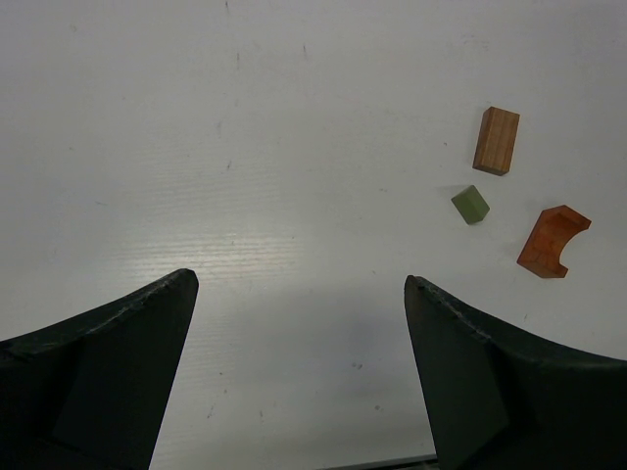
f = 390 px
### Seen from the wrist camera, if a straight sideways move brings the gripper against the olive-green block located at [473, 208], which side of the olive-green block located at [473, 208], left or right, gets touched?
left

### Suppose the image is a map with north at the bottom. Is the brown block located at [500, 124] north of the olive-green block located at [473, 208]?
no

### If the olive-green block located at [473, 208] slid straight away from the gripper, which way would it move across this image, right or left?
right

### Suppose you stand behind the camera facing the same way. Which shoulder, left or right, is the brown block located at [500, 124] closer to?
right

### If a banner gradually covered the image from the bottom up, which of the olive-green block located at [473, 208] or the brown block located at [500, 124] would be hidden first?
the olive-green block

